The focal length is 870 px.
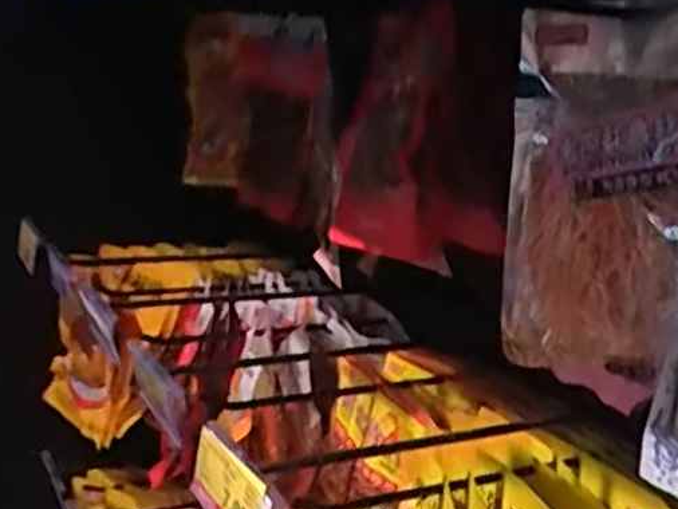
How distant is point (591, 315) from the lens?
53.8cm

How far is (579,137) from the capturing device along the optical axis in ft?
1.738

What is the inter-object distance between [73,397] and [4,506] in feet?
0.661

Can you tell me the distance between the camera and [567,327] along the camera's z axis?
0.556 meters

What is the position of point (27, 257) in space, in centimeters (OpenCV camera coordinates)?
(-31.2, 0.3, 87.6)

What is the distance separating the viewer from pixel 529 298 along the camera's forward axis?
578 millimetres

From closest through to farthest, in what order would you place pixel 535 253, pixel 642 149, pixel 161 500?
1. pixel 642 149
2. pixel 535 253
3. pixel 161 500

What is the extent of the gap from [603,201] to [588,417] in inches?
6.31

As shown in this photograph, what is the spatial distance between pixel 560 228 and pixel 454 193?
10.2cm

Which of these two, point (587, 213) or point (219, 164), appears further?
point (219, 164)

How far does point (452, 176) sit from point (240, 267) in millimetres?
422

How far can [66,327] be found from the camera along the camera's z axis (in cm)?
100.8

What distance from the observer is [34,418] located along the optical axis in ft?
3.435

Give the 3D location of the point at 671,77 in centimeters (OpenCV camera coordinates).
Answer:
(18.8, -10.0, 48.6)

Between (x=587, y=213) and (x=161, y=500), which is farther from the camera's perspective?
(x=161, y=500)

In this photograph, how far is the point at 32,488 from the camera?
109.5cm

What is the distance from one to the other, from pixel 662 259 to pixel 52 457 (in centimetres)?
81.8

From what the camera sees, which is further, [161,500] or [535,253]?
[161,500]

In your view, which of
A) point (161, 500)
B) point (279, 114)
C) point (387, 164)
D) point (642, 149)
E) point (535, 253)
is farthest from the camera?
point (161, 500)

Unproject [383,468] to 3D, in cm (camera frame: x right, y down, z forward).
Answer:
(3.5, 16.5, 66.4)

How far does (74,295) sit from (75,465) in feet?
0.821

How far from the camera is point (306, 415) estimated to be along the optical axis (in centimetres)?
79.3

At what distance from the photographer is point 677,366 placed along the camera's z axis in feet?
1.437
